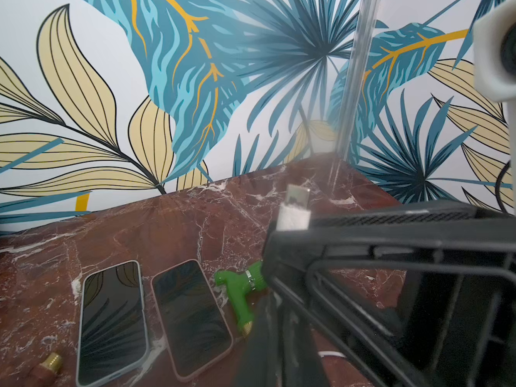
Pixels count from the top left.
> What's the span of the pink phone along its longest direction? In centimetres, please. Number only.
14.6
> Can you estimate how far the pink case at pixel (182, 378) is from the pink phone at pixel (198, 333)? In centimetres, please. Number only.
4.6
